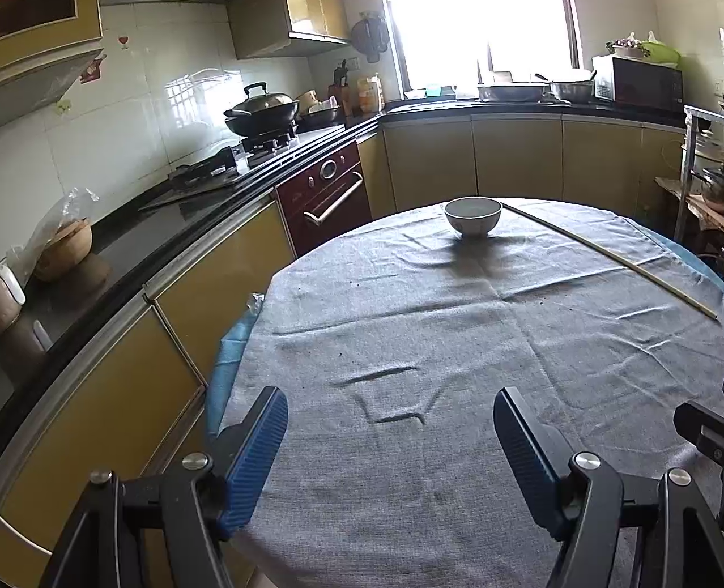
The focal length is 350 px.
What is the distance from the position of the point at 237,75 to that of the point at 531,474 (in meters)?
1.81

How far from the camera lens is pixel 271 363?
472 mm

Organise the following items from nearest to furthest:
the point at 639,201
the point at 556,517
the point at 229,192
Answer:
the point at 556,517, the point at 229,192, the point at 639,201

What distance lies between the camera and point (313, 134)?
121.6cm

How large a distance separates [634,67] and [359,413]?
1.95m

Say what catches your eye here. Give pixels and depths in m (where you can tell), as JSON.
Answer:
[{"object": "grey cloth", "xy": [444, 343], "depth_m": 0.436}, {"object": "wok", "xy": [260, 111], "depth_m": 1.097}, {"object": "oven", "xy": [332, 195], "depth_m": 1.078}, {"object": "white bowl", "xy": [471, 216]}, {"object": "long thin stick", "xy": [610, 256], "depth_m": 0.506}]

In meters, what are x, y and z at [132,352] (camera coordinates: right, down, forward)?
(-0.363, 0.088, 0.456)

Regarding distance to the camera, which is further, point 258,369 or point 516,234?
point 516,234

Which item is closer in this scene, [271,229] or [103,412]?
[103,412]

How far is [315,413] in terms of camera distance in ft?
1.26

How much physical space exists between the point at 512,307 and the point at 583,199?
1.33m

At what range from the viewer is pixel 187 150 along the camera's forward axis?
1163mm

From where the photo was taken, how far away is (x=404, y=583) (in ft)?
0.68

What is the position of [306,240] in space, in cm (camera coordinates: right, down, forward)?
(-15.3, -14.7, 94.6)

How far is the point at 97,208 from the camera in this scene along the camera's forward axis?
83.3cm

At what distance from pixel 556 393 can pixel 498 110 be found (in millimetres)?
1441

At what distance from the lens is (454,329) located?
45.2 centimetres

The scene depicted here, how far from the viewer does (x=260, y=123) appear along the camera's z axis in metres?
1.13
